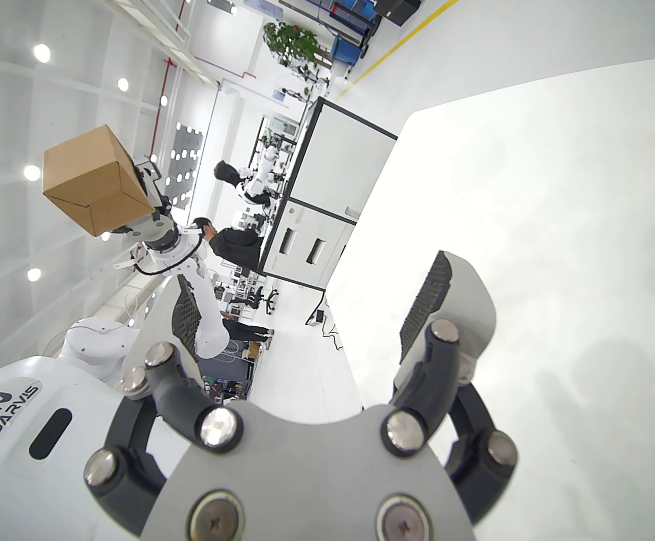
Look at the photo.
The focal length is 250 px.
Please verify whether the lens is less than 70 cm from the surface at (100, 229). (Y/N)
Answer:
Y
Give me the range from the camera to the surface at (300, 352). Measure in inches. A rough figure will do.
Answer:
111 in
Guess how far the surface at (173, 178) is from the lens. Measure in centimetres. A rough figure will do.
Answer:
551 cm
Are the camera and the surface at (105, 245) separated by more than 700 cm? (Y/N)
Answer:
N
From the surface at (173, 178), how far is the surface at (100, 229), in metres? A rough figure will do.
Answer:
6.25 m
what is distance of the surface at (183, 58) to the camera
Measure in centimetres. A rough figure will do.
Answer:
438 cm
